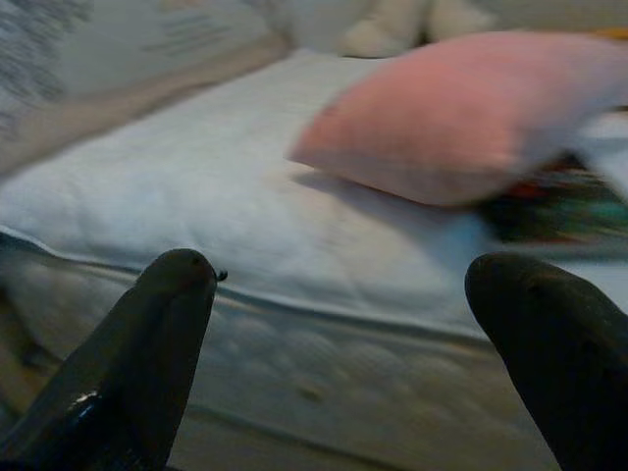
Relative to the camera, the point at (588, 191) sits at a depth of 38.9 cm.
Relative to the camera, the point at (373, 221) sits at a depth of 42.5 cm.
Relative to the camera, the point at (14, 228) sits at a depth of 53.4 cm.
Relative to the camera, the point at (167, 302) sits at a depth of 7.3 cm.
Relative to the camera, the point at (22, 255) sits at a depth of 54.8 cm.
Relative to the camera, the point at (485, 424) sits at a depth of 39.9 cm.
